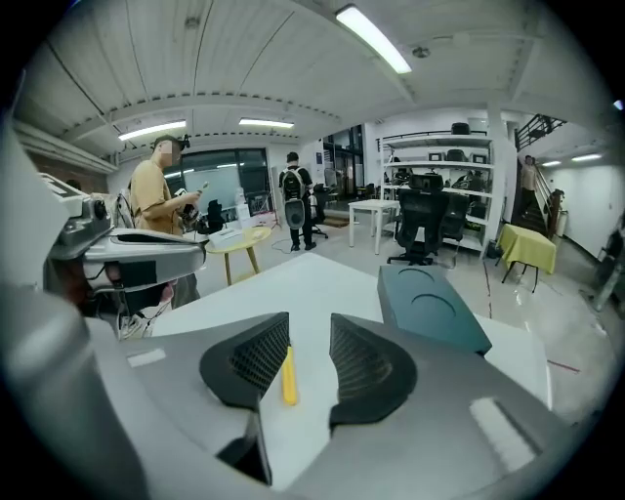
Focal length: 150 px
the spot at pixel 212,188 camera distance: 3.87 metres
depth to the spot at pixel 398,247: 2.38 metres
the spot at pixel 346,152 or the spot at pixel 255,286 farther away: the spot at pixel 346,152
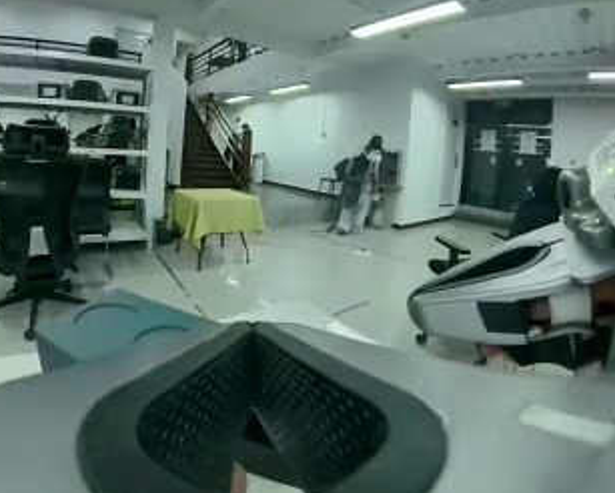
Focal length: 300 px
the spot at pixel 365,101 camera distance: 5.18 metres
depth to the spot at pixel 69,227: 1.39 metres
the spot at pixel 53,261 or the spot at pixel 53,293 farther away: the spot at pixel 53,293
